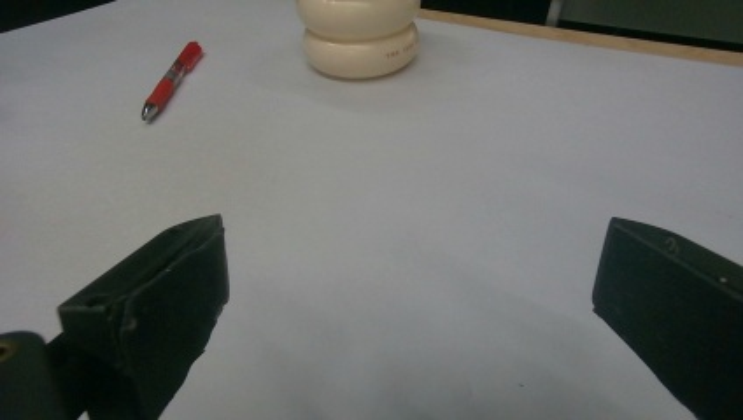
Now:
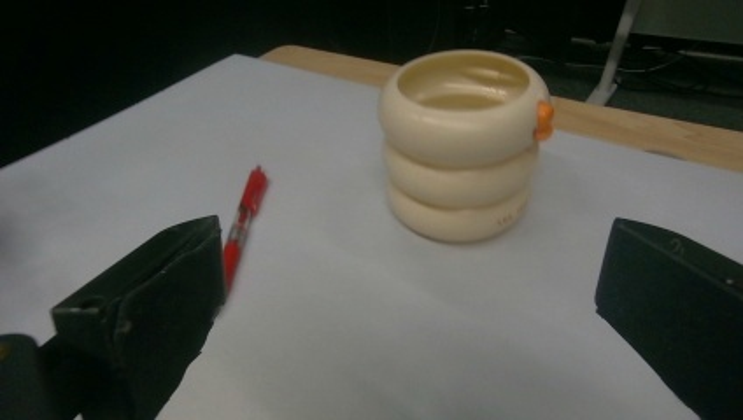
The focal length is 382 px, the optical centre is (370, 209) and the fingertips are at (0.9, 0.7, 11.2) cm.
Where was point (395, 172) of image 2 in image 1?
[305, 12]
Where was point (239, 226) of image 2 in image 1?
[174, 72]
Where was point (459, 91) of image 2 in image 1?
out of view
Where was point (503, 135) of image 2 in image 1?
out of view
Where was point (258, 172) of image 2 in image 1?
[194, 44]
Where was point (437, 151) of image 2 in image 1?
out of view
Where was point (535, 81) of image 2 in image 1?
out of view
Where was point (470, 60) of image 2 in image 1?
out of view
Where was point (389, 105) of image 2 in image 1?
out of view
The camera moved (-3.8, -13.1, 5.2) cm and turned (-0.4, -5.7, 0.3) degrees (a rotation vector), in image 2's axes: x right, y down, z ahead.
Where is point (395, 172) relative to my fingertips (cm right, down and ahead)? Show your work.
Match in image 1: (305, 12)
Lens distortion: small
Without the rotation = (305, 12) rotated by (0.4, 5.7, -0.3) degrees = (342, 11)
Disparity in y = 11 − 172 = -161 px
Pixels from centre = 11 − 209 = -198 px
Depth = (focal length × move down − pixels from centre × move ahead) ÷ disparity = (382 × (-13.1) − (-198) × 5.2) ÷ (-161) = (-5004.2 − (-1029.6)) ÷ (-161) = -3974.6 ÷ (-161) = 24.7 cm
Right of the camera = (x − centre x) × depth ÷ focal length = (395 − 370) × 24.7 ÷ 382 = 1.6 cm
Down from the camera = (y − centre y) × depth ÷ focal length = (172 − 209) × 24.7 ÷ 382 = -2.4 cm
From the fingertips = (right, down, depth) − fingertips = (1.6, -2.4, 24.7) − (0.9, 0.7, 11.2) = (0.7, -3.1, 13.5) cm
Between the fingers? no
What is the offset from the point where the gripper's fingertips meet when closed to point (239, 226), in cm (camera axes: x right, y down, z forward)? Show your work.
Match in image 1: (174, 72)
Lens distortion: small
Without the rotation = (174, 72) rotated by (0.4, 5.7, -0.3) degrees = (219, 76)
Disparity in y = 76 − 226 = -150 px
Pixels from centre = 76 − 209 = -133 px
Depth = (focal length × move down − pixels from centre × move ahead) ÷ disparity = (382 × (-13.1) − (-133) × 5.2) ÷ (-150) = (-5004.2 − (-691.6)) ÷ (-150) = -4312.6 ÷ (-150) = 28.8 cm
Right of the camera = (x − centre x) × depth ÷ focal length = (239 − 370) × 28.8 ÷ 382 = -9.9 cm
Down from the camera = (y − centre y) × depth ÷ focal length = (226 − 209) × 28.8 ÷ 382 = 1.3 cm
From the fingertips = (right, down, depth) − fingertips = (-9.9, 1.3, 28.8) − (0.9, 0.7, 11.2) = (-10.8, 0.6, 17.6) cm
Between the fingers? no
